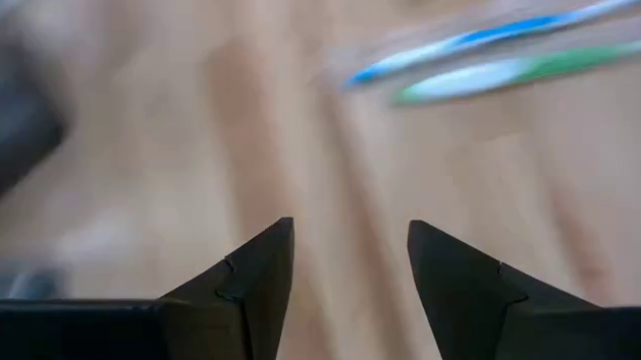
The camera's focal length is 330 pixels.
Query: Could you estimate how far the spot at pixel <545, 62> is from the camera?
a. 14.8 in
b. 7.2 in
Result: b.
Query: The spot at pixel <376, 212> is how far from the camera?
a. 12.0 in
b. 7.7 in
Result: b.
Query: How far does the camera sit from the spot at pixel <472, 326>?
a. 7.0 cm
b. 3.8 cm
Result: a.
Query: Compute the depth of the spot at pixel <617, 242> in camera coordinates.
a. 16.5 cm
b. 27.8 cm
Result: a.
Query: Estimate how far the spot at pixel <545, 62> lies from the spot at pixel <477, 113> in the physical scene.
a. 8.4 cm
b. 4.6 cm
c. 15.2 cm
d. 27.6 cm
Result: b.
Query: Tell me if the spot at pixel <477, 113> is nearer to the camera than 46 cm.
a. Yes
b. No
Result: a.
